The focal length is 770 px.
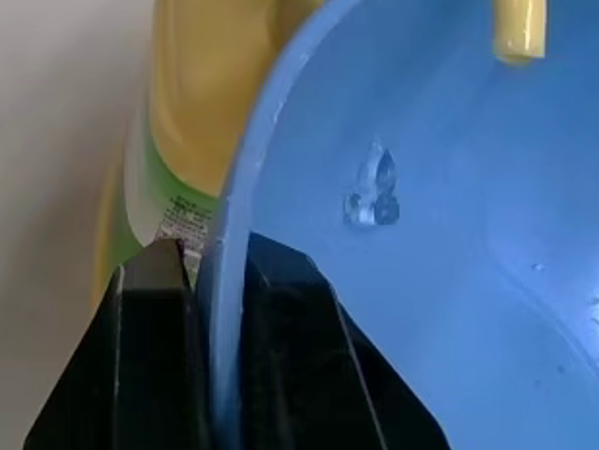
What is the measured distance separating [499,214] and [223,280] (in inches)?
3.39

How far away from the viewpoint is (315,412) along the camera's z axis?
0.213 ft

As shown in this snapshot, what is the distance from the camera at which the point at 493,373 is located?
0.479 feet

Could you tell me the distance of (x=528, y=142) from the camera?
14.5 cm

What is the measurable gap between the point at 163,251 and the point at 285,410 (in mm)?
24

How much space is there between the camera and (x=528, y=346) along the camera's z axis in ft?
0.489

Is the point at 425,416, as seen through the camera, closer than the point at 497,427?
Yes

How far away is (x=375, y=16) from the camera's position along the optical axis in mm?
97

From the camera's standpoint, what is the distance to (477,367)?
0.145 m

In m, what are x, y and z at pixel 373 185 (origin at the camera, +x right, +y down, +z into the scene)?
(0.012, -0.007, 0.132)

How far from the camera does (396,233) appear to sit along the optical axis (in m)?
0.138

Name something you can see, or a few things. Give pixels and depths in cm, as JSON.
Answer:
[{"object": "bowl", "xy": [493, 214], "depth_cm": 14.7}]

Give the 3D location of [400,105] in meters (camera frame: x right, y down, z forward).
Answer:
(0.016, -0.019, 0.127)

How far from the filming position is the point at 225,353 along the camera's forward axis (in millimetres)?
72

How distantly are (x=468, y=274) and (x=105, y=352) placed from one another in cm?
9.1

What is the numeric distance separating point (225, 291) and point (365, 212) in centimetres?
6.3

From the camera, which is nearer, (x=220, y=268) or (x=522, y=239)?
(x=220, y=268)
